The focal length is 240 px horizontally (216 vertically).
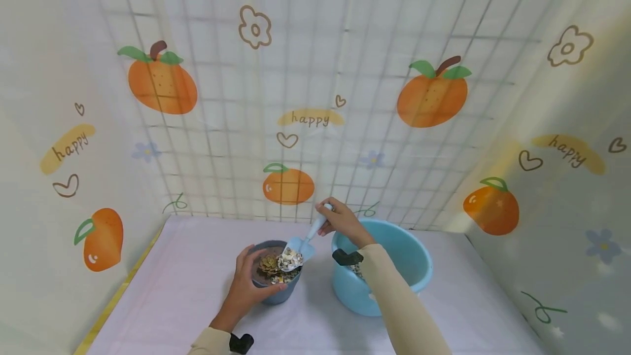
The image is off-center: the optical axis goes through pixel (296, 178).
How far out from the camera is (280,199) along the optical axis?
2.554 ft

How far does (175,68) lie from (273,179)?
0.380 m

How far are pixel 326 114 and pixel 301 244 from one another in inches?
13.76

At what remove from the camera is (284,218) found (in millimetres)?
850

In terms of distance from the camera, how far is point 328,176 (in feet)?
2.333

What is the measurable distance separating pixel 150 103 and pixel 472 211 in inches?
38.18

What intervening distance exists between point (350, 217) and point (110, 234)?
573mm

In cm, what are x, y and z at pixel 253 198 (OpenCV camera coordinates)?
(-13.8, 7.1, 77.7)

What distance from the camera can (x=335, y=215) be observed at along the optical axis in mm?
540

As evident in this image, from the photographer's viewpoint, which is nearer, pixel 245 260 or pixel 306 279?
pixel 245 260

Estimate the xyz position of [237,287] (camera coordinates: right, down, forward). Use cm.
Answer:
(-12.4, 25.0, 50.6)

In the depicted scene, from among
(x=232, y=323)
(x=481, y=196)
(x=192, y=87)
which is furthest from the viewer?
(x=481, y=196)

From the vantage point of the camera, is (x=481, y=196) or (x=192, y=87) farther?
(x=481, y=196)

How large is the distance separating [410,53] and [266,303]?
0.704 m

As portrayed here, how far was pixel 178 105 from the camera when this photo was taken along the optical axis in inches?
23.15

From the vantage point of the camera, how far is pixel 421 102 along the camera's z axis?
1.799 feet

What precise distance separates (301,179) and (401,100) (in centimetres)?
34.4

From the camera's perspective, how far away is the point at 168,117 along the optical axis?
2.012 ft

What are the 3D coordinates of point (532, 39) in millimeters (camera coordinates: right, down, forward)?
(453, -295, 469)

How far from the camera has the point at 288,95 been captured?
559 mm

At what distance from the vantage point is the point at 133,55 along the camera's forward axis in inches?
20.33

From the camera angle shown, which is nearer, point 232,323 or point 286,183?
point 232,323

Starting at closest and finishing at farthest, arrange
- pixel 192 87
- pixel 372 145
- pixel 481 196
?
pixel 192 87, pixel 372 145, pixel 481 196
